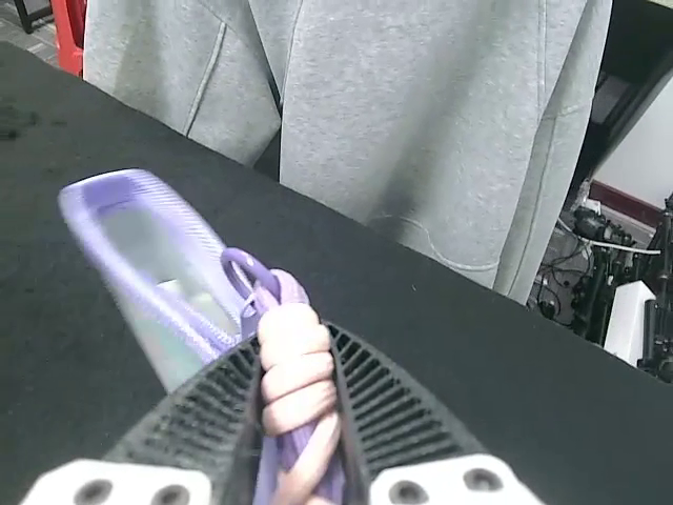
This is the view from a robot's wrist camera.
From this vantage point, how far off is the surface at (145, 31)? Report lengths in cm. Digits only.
51.8

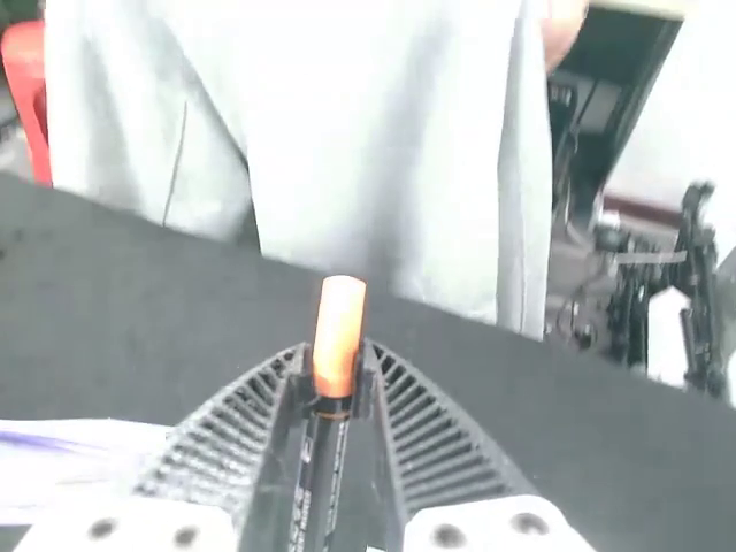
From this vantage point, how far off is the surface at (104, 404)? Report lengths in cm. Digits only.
43.0

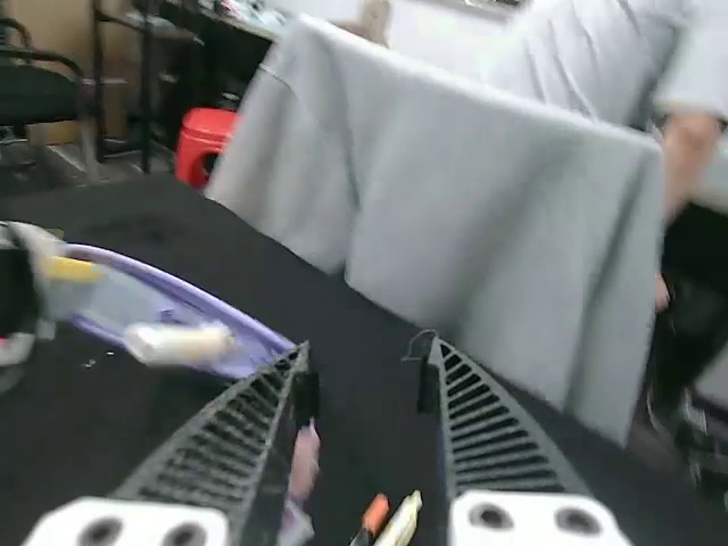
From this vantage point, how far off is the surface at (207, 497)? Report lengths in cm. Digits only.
8.1

